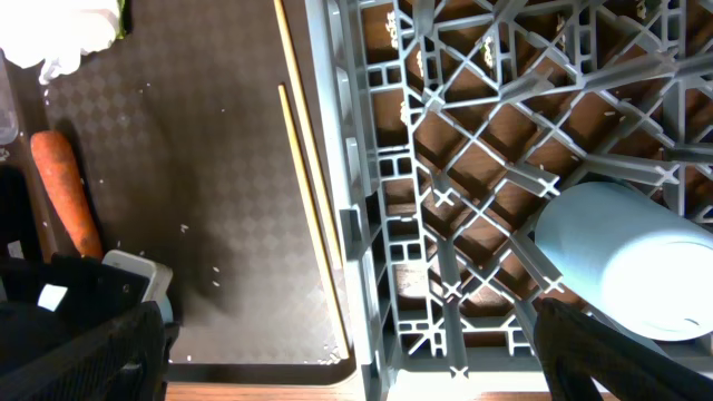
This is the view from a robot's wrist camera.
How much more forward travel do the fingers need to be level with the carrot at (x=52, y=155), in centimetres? Approx. 23.1 centimetres.
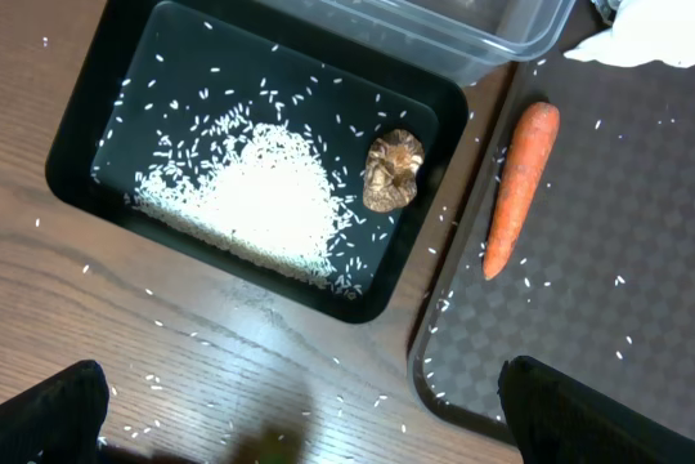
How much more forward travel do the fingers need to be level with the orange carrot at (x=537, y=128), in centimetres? Approx. 23.4 centimetres.
